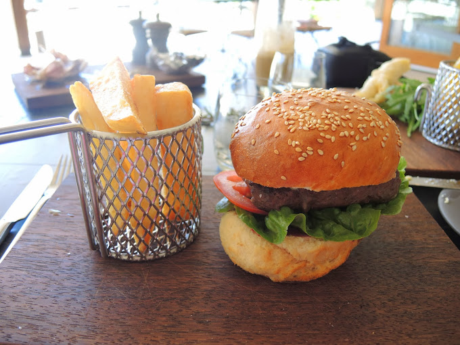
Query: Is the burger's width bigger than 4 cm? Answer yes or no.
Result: Yes.
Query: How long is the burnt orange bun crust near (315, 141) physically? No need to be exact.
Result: About 10 cm.
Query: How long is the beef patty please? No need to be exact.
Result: About 9 cm.
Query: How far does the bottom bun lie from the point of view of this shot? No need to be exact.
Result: About 36 cm.
